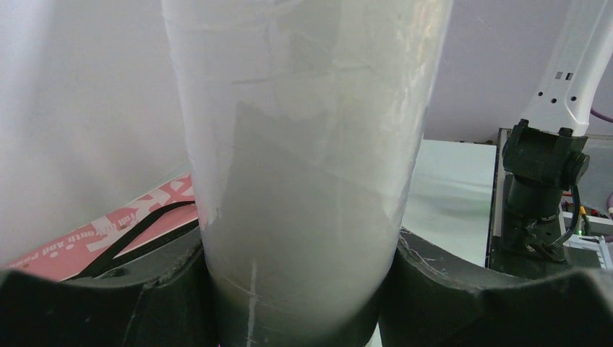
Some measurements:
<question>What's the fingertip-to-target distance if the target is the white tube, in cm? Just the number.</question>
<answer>9.9</answer>
